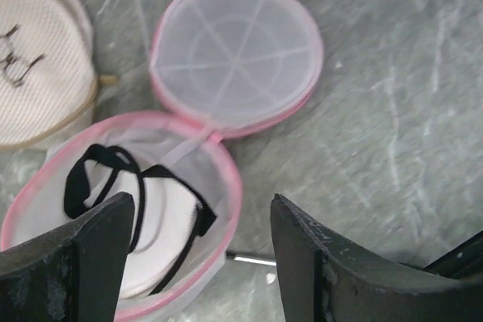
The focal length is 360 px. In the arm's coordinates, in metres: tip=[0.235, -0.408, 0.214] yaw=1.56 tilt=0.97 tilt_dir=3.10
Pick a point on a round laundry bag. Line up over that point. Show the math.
Round laundry bag: pixel (231, 197)
Where the gripper would land: (200, 195)
Offset right in the image ≈ 0.024 m
Offset up in the image ≈ -0.003 m
Image right, in the arm's axes = (cos(yaw), sin(yaw)) = (cos(1.56), sin(1.56)) = (0.011, 1.000)
Image up, in the arm's axes = (-sin(yaw), cos(yaw)) = (-1.000, 0.011)
Move = offset right × image right + offset up × image up = 0.024 × (0.011, 1.000) + (-0.003) × (-1.000, 0.011) = (0.003, 0.024) m
Goal = tip + move = (0.235, -0.408) + (0.003, 0.024) = (0.238, -0.384) m
Length of the move = √(0.003² + 0.024²) = 0.024 m
Lined up before the move (within 0.02 m)? 0.024 ≥ 0.02, so no
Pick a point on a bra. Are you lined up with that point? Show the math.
Bra: pixel (159, 207)
Where the gripper would land: (200, 195)
Offset right in the image ≈ -0.029 m
Offset up in the image ≈ -0.009 m
Image right, in the arm's axes = (cos(yaw), sin(yaw)) = (cos(1.56), sin(1.56)) = (0.011, 1.000)
Image up, in the arm's axes = (-sin(yaw), cos(yaw)) = (-1.000, 0.011)
Move = offset right × image right + offset up × image up = -0.029 × (0.011, 1.000) + (-0.009) × (-1.000, 0.011) = (0.009, -0.029) m
Goal = tip + move = (0.235, -0.408) + (0.009, -0.029) = (0.244, -0.437) m
Length of the move = √(0.009² + (-0.029)²) = 0.030 m
Lined up (within 0.02 m)? 0.030 ≥ 0.02, so no
